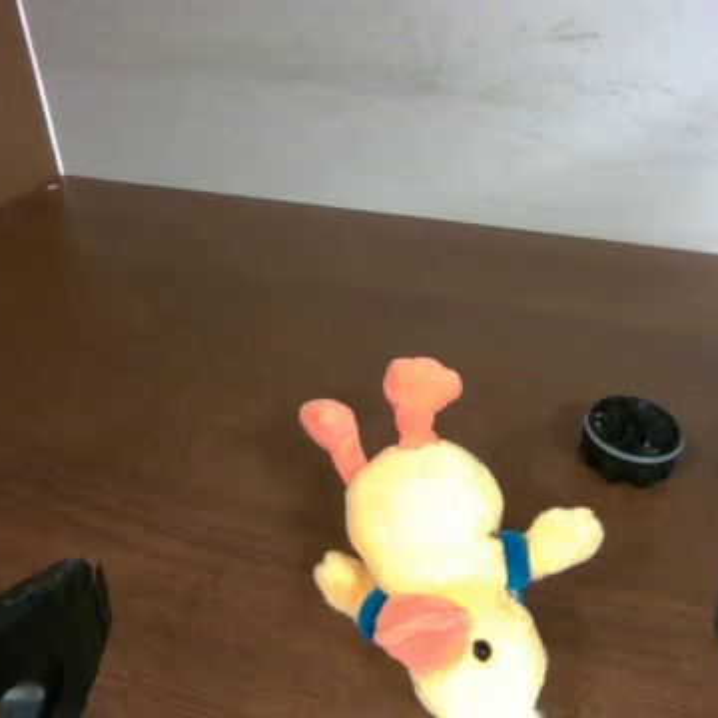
To tow the yellow plush duck farther from the small black round cap at (635,441), which way should the robot drag it, right or left? Answer in JSON.
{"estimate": "left"}
Which way should a wrist camera swing, left or right, to re-center its view from the yellow plush duck to the small black round cap at (635,441)? Answer in JSON.
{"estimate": "right"}
Suppose the yellow plush duck and the small black round cap at (635,441) traded spots. Would the yellow plush duck then be farther from the camera than the small black round cap at (635,441)? Answer in JSON.
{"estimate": "yes"}
